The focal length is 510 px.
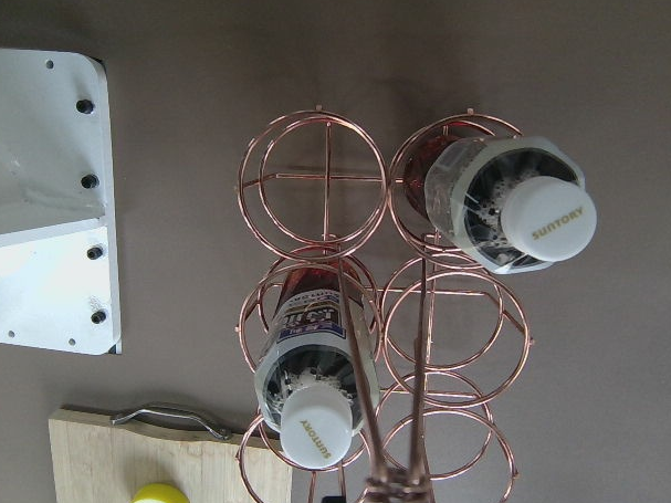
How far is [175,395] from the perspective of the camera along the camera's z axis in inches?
19.31

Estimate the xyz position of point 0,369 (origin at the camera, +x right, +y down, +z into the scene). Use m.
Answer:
(-0.330, 0.117, 0.507)

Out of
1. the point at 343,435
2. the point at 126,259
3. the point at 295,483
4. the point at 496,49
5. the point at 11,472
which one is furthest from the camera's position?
the point at 11,472

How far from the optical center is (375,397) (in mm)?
280

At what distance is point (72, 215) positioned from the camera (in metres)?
0.42

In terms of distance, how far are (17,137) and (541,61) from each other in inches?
16.43

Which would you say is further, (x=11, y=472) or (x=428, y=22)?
(x=11, y=472)

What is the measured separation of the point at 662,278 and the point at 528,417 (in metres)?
0.16

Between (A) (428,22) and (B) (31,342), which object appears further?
(B) (31,342)

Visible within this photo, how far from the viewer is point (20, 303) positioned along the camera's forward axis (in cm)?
47.0

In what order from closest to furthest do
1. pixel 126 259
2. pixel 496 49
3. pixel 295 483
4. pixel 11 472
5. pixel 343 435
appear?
pixel 343 435, pixel 496 49, pixel 126 259, pixel 295 483, pixel 11 472

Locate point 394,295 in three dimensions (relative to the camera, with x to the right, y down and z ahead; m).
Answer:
(0.050, 0.038, 0.436)

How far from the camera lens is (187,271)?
453mm

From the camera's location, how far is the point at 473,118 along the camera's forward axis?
0.39m

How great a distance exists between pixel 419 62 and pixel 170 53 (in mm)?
193

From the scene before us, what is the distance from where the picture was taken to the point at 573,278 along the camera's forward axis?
41.4cm

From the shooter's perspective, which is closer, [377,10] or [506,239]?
[506,239]

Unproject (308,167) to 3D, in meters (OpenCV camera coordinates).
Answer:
(-0.021, -0.068, 0.415)

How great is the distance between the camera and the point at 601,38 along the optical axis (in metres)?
0.36

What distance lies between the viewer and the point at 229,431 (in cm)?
49.3

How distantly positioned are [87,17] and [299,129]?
0.612 ft

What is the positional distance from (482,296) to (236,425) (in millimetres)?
261

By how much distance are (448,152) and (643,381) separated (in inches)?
11.44
